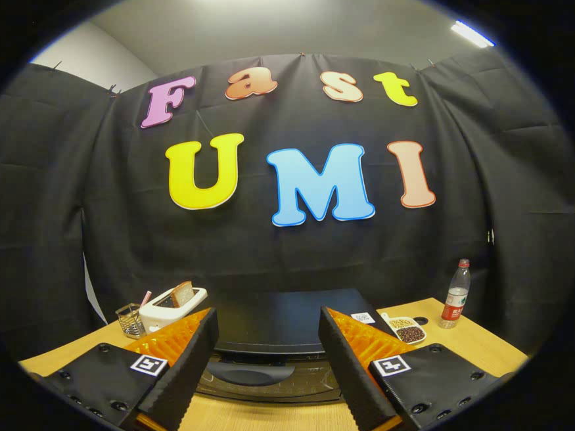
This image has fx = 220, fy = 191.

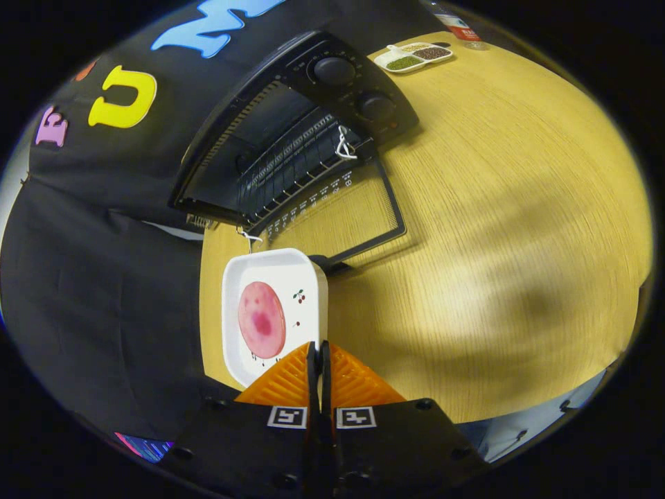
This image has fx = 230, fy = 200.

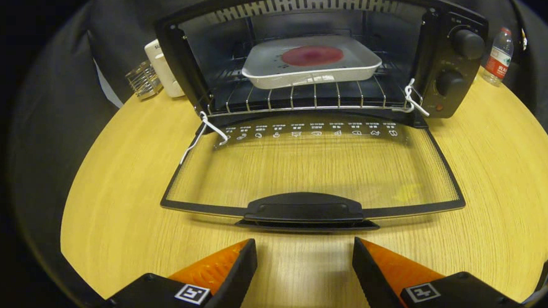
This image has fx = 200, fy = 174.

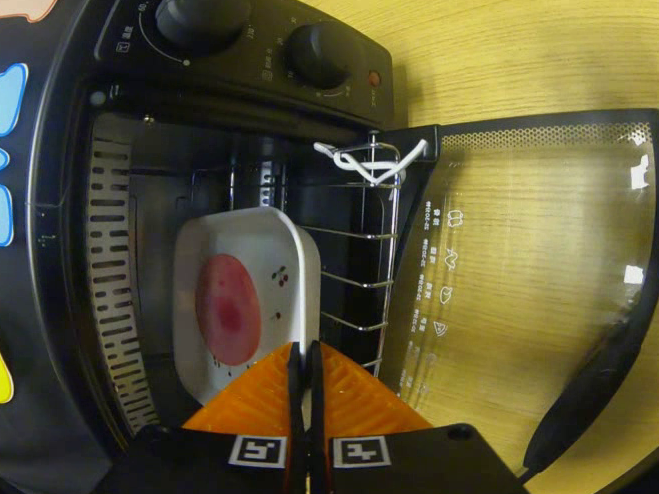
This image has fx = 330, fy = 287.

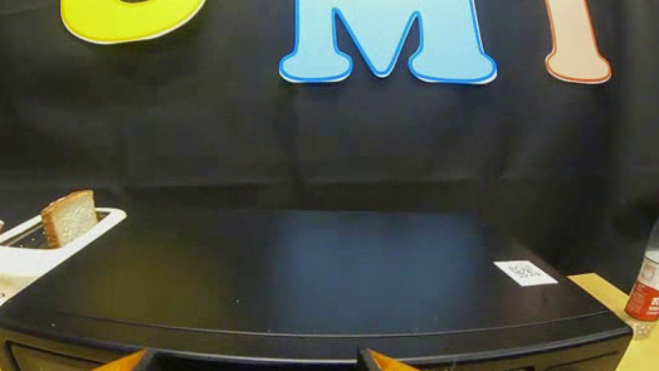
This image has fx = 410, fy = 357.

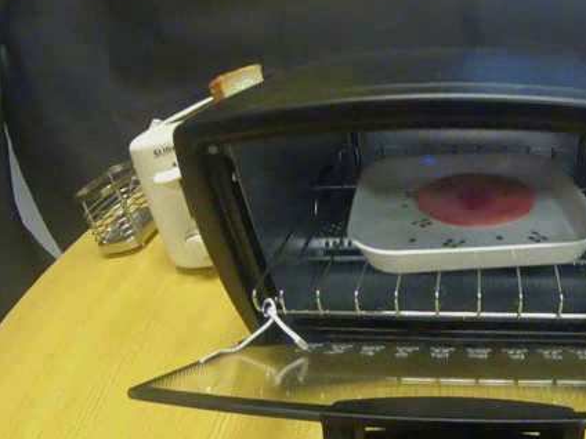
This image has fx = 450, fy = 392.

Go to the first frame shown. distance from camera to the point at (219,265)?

~27.5 inches.

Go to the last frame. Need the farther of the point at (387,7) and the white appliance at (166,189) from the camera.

The point at (387,7).

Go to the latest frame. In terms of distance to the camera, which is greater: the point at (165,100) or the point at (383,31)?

The point at (165,100).

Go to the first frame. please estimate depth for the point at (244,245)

~27.7 inches.

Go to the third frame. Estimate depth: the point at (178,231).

~7.4 inches.

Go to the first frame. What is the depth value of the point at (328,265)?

~27.0 inches.

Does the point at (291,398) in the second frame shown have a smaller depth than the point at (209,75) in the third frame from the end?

Yes.

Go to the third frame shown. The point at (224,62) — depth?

~10.5 inches.

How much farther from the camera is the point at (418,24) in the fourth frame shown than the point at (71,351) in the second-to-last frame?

1.2 inches.

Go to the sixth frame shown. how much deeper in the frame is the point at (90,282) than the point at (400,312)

~9.6 inches.

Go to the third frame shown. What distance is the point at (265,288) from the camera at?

~5.4 inches.

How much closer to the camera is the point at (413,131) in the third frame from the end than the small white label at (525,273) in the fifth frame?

3.0 inches.

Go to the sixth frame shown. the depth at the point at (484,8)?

~22.0 inches.

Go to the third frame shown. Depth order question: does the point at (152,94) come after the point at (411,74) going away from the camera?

Yes.

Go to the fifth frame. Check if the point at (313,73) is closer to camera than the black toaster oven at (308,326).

No.

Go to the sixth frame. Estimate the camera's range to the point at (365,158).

~16.9 inches.

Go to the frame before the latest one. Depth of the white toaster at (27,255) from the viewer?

~11.3 inches.

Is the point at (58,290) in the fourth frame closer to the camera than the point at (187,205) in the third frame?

Yes.

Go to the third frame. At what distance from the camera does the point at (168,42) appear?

~6.1 inches.

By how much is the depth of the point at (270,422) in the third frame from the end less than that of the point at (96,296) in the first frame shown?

23.3 inches.

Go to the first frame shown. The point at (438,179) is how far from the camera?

~27.7 inches.

